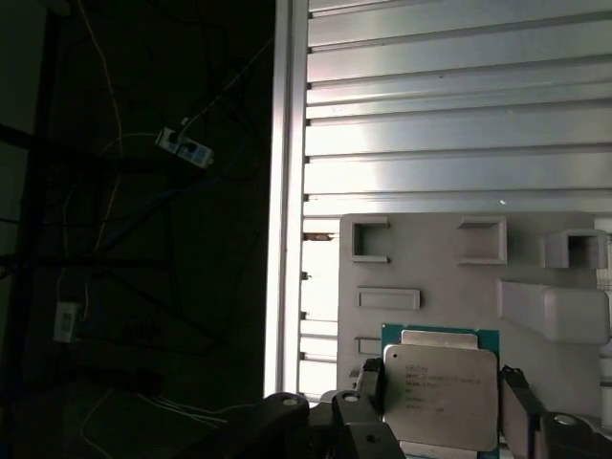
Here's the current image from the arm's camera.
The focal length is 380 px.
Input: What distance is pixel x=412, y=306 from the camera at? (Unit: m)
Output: Roughly 0.34 meters from the viewpoint.
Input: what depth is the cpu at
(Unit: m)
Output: About 0.14 meters.
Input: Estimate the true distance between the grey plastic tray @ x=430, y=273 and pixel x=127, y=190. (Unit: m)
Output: Close to 1.26 meters.
